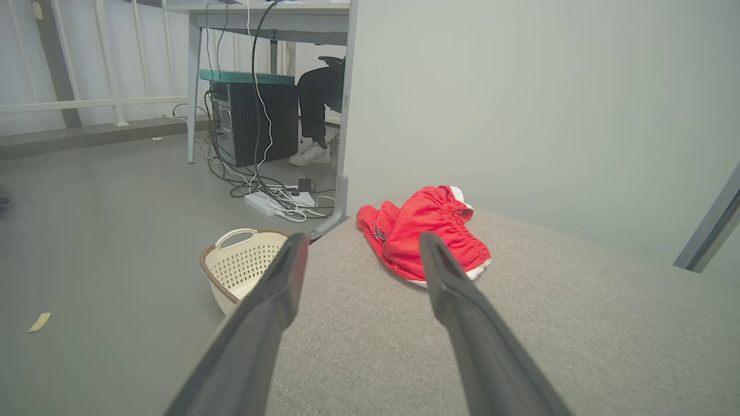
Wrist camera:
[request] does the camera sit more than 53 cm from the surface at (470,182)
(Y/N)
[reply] Y
